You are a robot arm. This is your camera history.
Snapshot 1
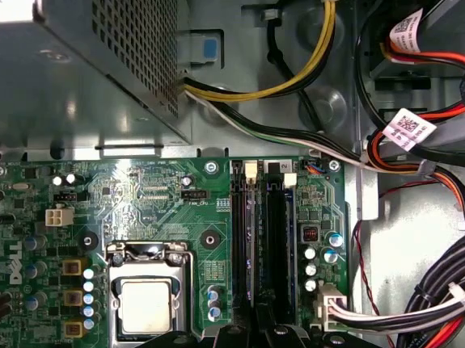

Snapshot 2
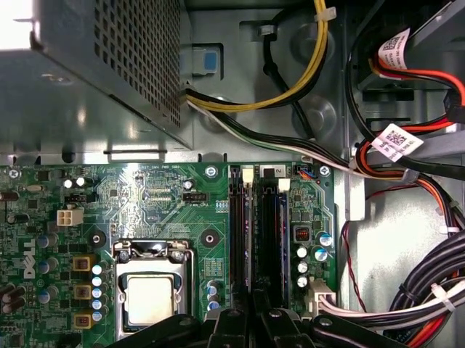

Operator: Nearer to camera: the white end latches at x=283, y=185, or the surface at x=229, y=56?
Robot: the white end latches at x=283, y=185
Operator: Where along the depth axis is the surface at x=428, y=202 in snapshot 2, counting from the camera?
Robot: about 198 mm
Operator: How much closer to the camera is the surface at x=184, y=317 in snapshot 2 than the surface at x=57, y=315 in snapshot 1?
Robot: 84 mm
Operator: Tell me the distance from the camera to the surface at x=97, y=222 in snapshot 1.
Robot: about 195 mm
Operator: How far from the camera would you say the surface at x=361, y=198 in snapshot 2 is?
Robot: about 189 mm
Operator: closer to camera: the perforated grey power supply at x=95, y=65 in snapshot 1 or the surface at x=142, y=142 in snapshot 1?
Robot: the perforated grey power supply at x=95, y=65 in snapshot 1
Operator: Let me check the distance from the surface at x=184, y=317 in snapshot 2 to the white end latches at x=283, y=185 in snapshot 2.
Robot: about 91 mm
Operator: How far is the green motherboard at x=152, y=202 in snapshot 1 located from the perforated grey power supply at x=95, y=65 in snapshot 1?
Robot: about 128 mm
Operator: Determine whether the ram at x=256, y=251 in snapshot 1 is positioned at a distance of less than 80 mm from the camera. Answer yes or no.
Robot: no
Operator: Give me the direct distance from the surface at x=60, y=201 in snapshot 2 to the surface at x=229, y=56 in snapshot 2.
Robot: about 152 mm
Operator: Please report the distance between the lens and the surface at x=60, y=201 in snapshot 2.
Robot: about 191 mm
